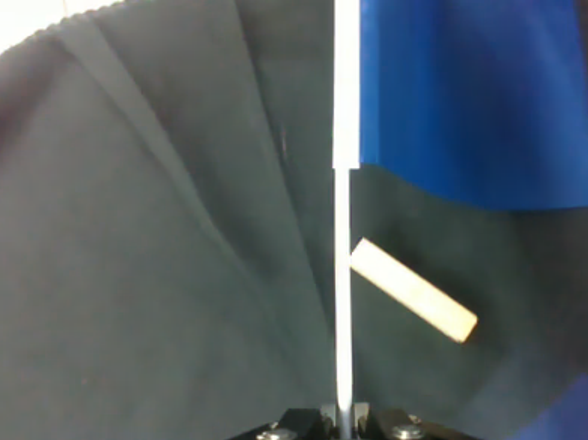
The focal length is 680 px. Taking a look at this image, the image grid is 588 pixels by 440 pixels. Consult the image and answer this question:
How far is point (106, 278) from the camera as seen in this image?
0.40 meters

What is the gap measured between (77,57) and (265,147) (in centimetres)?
12.5

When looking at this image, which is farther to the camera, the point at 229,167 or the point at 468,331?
the point at 229,167

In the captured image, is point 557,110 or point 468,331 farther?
point 557,110

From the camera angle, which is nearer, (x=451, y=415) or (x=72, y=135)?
(x=451, y=415)

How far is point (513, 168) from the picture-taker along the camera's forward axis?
15.28 inches

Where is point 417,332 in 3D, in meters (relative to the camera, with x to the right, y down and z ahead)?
(0.070, 0.064, 0.381)

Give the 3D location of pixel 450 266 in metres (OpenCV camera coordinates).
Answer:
(0.090, 0.027, 0.385)

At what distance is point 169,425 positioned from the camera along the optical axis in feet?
1.26

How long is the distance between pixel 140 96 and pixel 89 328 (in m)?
0.14

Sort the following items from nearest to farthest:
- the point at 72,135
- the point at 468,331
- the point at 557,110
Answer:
1. the point at 468,331
2. the point at 557,110
3. the point at 72,135

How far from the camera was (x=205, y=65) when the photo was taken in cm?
41.6

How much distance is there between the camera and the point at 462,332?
0.36 meters

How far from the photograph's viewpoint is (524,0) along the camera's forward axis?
1.319 ft

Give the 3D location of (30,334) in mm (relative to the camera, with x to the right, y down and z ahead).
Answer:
(-147, 64, 399)

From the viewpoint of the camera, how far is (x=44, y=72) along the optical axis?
0.42m

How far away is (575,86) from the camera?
1.285 feet

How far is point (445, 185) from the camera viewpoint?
0.39 metres

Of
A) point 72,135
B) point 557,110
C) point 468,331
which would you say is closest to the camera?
point 468,331

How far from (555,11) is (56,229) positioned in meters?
0.32

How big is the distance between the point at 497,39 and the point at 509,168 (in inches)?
3.10

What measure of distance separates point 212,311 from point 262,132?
10.9 cm

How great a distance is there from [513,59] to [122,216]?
0.813 feet
